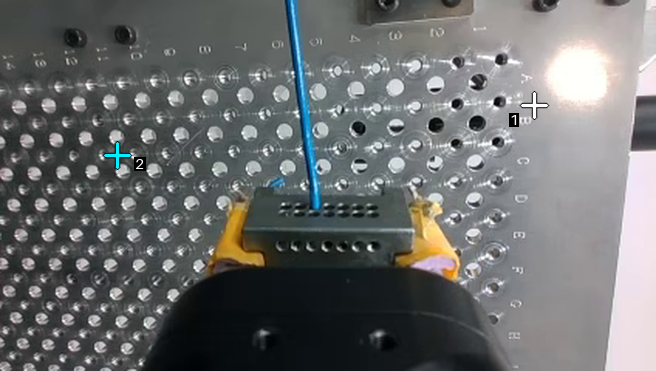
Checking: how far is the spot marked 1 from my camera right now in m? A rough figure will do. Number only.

0.23

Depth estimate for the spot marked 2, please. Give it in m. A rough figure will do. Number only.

0.28

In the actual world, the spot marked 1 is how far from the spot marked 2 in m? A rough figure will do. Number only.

0.23

